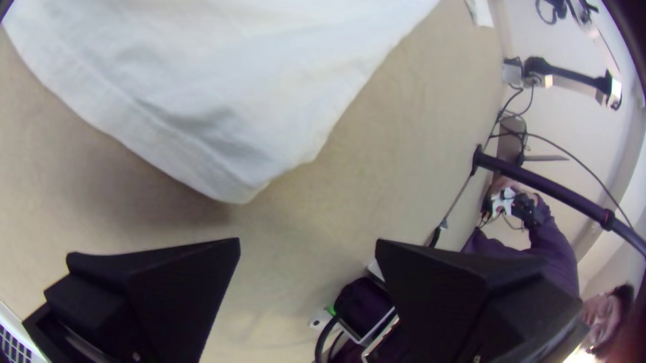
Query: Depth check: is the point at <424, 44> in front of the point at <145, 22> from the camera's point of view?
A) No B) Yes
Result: A) No
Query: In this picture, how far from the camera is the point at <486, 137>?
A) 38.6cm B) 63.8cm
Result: A) 38.6cm
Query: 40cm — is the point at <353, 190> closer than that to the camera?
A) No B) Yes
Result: B) Yes
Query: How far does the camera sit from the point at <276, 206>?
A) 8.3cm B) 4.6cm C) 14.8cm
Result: C) 14.8cm
